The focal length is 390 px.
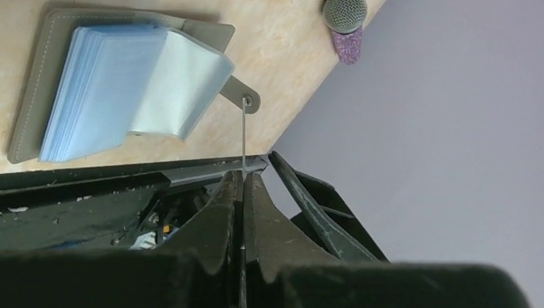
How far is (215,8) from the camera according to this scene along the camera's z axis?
0.294 metres

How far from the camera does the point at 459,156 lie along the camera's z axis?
2.366 ft

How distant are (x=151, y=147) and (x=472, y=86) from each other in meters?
0.591

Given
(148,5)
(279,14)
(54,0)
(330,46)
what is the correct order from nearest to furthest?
(54,0) < (148,5) < (279,14) < (330,46)

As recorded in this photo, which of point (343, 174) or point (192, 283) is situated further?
point (343, 174)

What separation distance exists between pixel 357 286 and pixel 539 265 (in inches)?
32.02

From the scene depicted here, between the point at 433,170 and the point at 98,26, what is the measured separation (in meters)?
0.666

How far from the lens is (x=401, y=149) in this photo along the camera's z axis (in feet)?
2.453

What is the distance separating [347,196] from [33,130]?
638 mm

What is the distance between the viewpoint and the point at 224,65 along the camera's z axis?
0.889 feet

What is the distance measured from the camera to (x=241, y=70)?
1.342 feet

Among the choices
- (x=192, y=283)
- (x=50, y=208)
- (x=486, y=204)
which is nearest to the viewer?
(x=192, y=283)

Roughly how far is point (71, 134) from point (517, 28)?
73.8cm

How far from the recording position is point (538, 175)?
690mm

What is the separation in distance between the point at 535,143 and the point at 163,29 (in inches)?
26.83

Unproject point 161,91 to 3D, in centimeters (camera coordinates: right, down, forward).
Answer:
(-8.1, -4.6, 27.8)

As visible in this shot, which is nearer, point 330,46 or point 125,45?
point 125,45

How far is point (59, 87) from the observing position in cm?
20.3

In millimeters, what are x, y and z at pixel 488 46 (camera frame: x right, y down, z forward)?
(377, -189, 701)

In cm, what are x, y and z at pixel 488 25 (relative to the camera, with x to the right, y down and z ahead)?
(37.8, -22.5, 69.9)

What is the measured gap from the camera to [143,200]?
17.21 inches

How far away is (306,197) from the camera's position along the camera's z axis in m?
0.195
